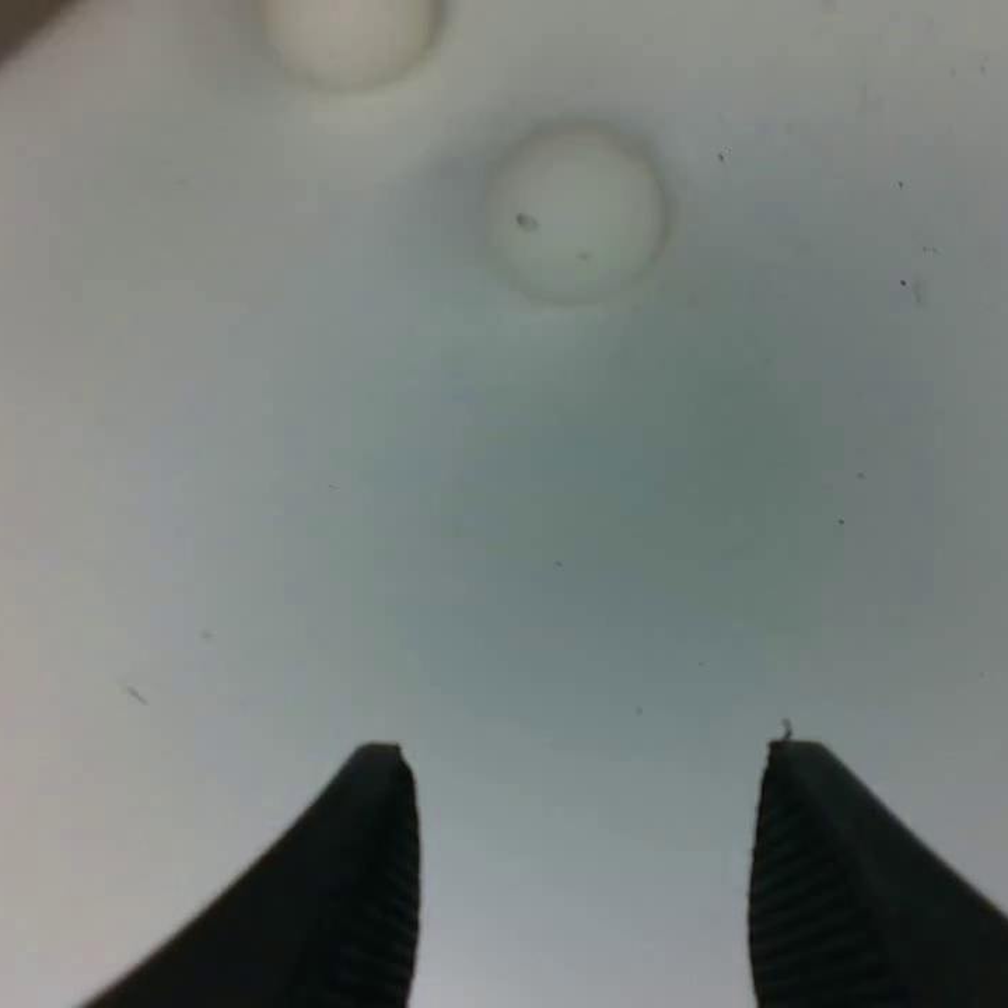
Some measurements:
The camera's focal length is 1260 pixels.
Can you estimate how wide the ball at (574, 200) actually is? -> about 3.9 centimetres
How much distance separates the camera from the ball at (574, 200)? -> about 26.1 centimetres
